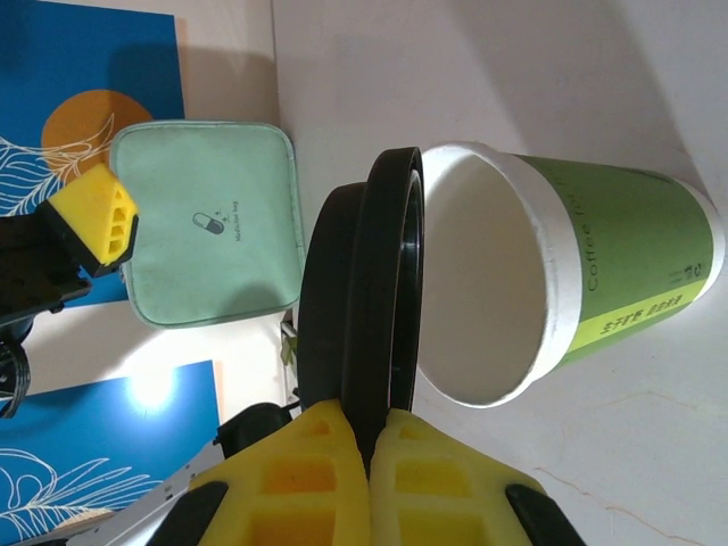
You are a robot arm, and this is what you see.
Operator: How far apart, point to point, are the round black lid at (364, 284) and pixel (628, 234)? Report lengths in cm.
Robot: It comes to 9.7 cm.
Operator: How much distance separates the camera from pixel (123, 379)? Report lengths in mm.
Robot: The depth is 706 mm.
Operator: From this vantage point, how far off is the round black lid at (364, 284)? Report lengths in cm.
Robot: 8.2 cm from the camera.
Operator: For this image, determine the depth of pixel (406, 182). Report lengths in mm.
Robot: 95 mm or so.
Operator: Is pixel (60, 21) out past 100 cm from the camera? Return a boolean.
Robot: False
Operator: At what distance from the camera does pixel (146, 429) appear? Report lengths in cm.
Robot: Maybe 73.6 cm.
